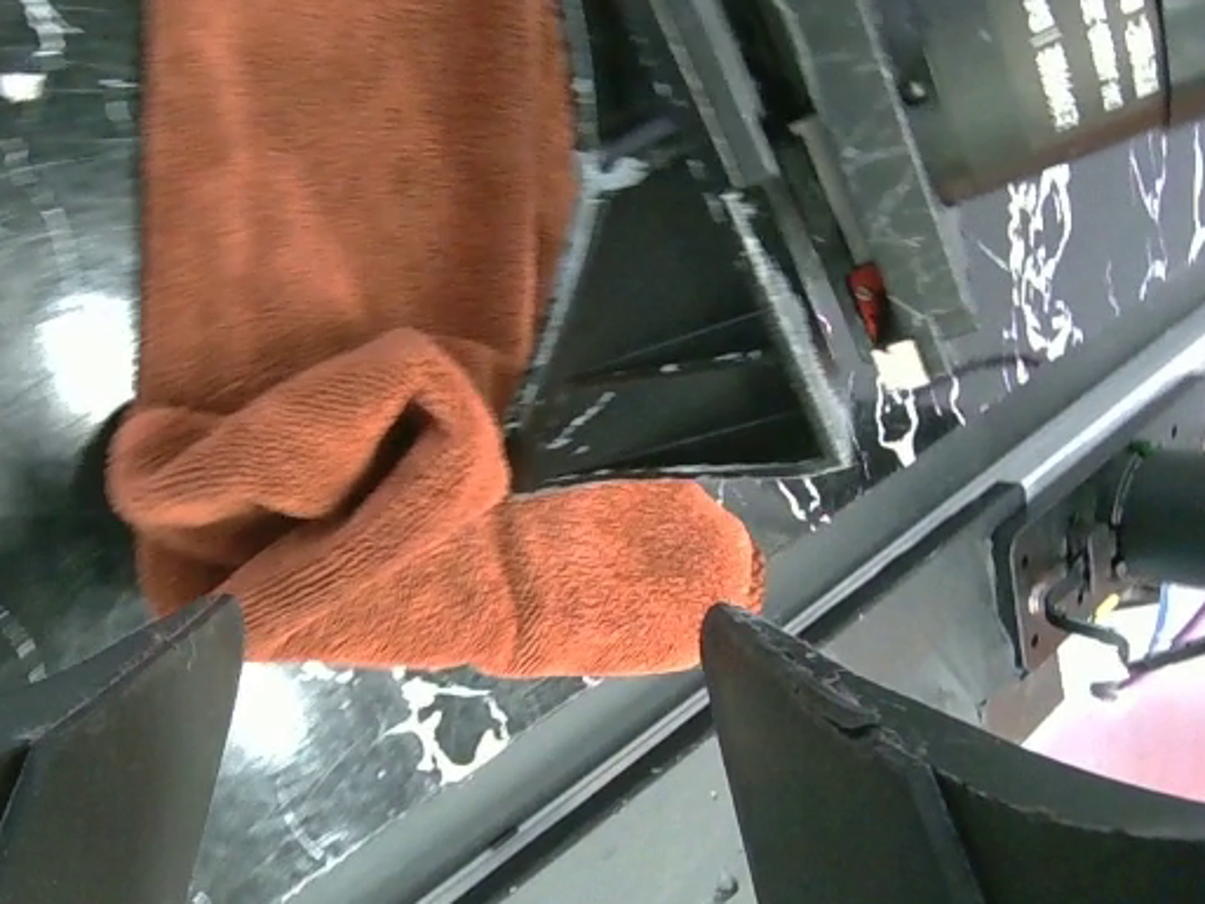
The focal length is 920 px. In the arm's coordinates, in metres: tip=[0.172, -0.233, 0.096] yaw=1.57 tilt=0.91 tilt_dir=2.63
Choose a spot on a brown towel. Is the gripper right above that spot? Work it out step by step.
Brown towel: pixel (362, 120)
Spot straight below the gripper: (361, 587)
Gap right in the picture ≈ 0.019 m
Gap up in the picture ≈ 0.105 m
Picture right, in the arm's axes = (cos(yaw), sin(yaw)) = (cos(1.57), sin(1.57)) = (0.001, 1.000)
Picture up, in the arm's axes = (-sin(yaw), cos(yaw)) = (-1.000, 0.001)
Move = gap right * picture right + gap up * picture up = 0.019 * (0.001, 1.000) + 0.105 * (-1.000, 0.001) = (-0.105, 0.019) m
New position = tip + move = (0.172, -0.233) + (-0.105, 0.019) = (0.067, -0.214) m
Distance to move = sqrt((-0.105)^2 + 0.019^2) = 0.107 m
Lined up (within 0.02 m)? 0.107 >= 0.02, so no
